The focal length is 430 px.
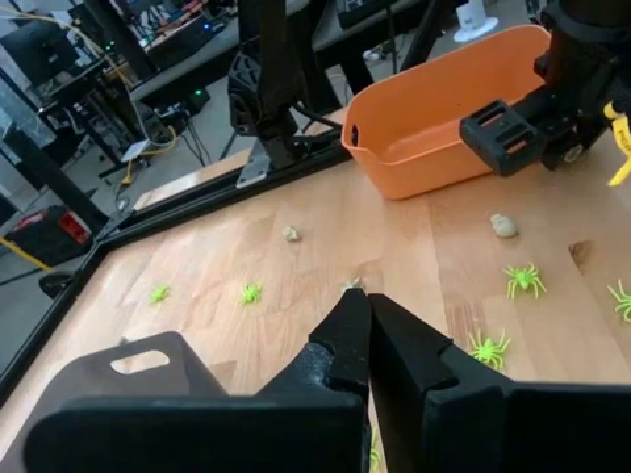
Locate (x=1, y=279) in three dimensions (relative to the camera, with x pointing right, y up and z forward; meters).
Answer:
(-2.714, -0.370, 3.668)

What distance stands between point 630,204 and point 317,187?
0.336 m

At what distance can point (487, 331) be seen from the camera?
28.7 centimetres

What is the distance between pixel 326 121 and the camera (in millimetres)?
580

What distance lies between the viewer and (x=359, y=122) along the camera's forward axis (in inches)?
19.14

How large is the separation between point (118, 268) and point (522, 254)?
1.871 ft

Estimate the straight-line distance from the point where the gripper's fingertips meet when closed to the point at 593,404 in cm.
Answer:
7.6

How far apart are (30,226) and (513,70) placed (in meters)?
3.579

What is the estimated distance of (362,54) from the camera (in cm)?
93.1

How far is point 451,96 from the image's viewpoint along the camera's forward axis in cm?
48.2

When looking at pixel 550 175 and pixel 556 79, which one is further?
pixel 550 175

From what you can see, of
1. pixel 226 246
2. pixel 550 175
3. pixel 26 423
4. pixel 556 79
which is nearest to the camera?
pixel 556 79

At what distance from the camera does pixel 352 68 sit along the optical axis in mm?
986

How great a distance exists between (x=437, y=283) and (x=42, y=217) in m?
3.511

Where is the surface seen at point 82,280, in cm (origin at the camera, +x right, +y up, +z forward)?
(-36.5, -6.9, 66.5)

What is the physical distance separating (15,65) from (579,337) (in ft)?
13.696

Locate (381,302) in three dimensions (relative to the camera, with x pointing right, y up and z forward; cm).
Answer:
(1.5, -1.5, 9.6)

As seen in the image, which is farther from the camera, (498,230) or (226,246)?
(226,246)

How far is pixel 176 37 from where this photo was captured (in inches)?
36.81

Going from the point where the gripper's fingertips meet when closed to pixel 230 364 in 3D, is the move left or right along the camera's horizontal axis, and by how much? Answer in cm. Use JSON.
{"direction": "left", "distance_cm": 8.7}

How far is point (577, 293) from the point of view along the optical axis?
10.88 inches

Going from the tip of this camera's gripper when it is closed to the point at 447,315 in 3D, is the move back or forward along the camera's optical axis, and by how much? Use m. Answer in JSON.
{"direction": "forward", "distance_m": 0.203}

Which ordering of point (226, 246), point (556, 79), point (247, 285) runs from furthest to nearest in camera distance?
point (226, 246) > point (247, 285) > point (556, 79)

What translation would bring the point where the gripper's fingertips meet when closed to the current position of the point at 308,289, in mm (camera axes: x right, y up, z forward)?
(-18, -31, 299)

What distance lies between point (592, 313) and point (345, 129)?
285 mm

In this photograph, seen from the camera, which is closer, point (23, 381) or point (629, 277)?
point (629, 277)

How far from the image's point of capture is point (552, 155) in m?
0.311
